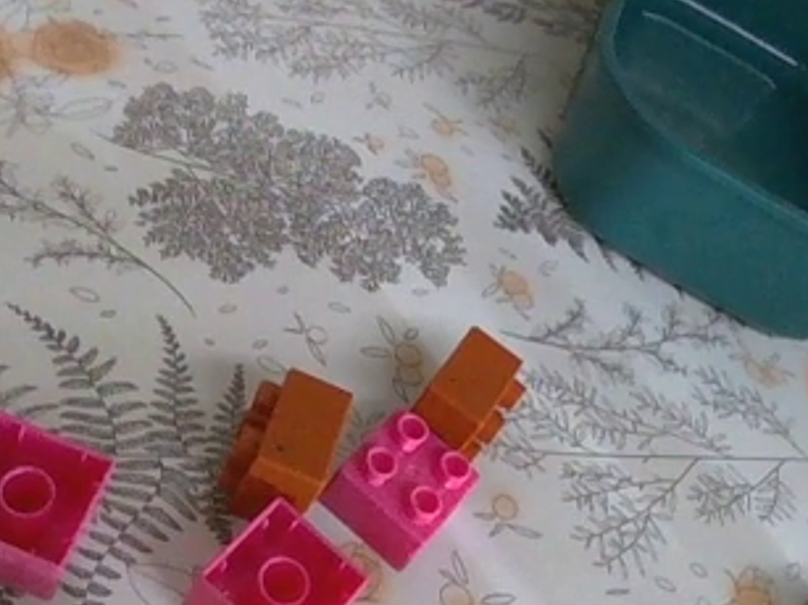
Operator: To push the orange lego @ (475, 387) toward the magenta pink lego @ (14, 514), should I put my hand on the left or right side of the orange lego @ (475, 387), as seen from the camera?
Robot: right
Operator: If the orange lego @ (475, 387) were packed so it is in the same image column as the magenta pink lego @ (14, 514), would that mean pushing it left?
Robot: yes
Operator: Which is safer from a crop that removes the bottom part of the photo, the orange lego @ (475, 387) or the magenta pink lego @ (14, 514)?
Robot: the orange lego
